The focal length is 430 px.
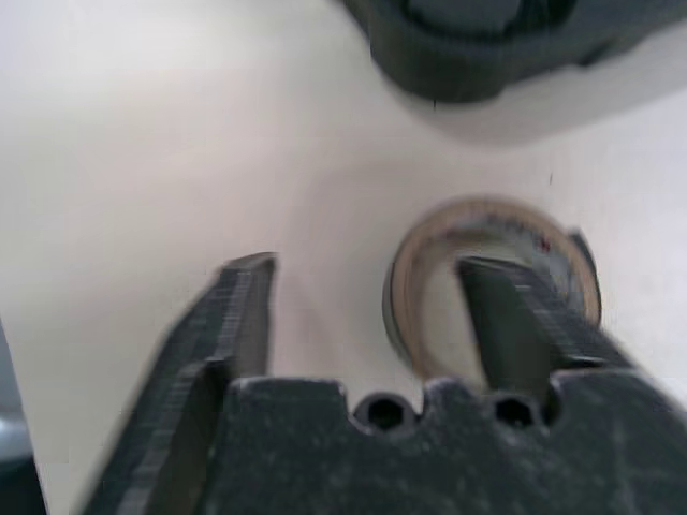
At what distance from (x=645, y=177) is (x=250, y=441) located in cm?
13.2

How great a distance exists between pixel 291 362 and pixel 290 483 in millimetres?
62

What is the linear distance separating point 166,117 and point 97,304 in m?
0.060

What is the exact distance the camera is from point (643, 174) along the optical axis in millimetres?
123

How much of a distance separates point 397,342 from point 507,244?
0.041 meters

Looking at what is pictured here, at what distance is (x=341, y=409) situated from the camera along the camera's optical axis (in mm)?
57

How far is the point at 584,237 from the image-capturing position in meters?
0.119

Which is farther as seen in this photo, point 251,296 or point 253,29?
point 253,29

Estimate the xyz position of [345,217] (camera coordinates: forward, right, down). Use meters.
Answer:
(0.121, 0.002, -0.010)

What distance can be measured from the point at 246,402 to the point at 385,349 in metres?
0.060

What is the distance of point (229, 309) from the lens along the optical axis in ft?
0.242

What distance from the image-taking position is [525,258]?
11.5 cm

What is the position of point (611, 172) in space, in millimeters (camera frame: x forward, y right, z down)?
(124, 80, -24)

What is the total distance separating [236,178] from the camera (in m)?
0.125

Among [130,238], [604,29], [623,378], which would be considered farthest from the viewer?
[130,238]

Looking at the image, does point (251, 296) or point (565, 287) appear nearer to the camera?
point (251, 296)

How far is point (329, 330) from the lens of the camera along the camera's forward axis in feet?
0.369

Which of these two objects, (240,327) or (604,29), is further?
(604,29)

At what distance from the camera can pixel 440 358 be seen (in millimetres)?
105

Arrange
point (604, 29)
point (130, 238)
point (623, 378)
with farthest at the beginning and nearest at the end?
1. point (130, 238)
2. point (604, 29)
3. point (623, 378)

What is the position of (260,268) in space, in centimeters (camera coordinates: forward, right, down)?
(9.9, -1.8, 0.4)

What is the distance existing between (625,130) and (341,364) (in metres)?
0.109

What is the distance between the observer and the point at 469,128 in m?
0.126
